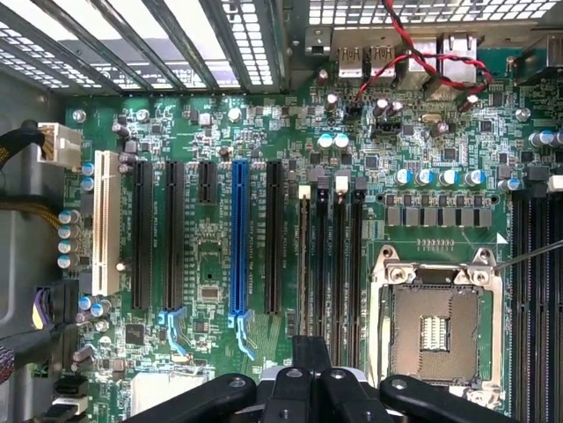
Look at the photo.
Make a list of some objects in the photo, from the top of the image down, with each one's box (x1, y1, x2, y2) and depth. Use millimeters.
1. green motherboard: [66, 49, 558, 423], 213 mm
2. blue and silver capacitor: [529, 130, 555, 148], 195 mm
3. white expansion slot: [91, 151, 121, 296], 203 mm
4. black memory slot: [265, 160, 284, 314], 203 mm
5. blue expansion slot: [229, 160, 254, 360], 201 mm
6. black expansion slot: [163, 161, 185, 310], 206 mm
7. black expansion slot: [131, 161, 153, 309], 210 mm
8. blue and silver capacitor: [81, 162, 95, 176], 211 mm
9. blue and silver capacitor: [414, 169, 434, 186], 198 mm
10. blue and silver capacitor: [394, 169, 413, 186], 199 mm
11. blue and silver capacitor: [464, 170, 486, 187], 196 mm
12. blue and silver capacitor: [81, 177, 94, 192], 211 mm
13. blue and silver capacitor: [498, 178, 522, 192], 194 mm
14. black memory slot: [347, 189, 365, 368], 196 mm
15. black memory slot: [314, 189, 329, 338], 199 mm
16. black memory slot: [330, 196, 347, 366], 205 mm
17. black memory slot: [299, 198, 311, 336], 205 mm
18. blue and silver capacitor: [78, 295, 99, 311], 210 mm
19. blue and silver capacitor: [90, 300, 111, 318], 210 mm

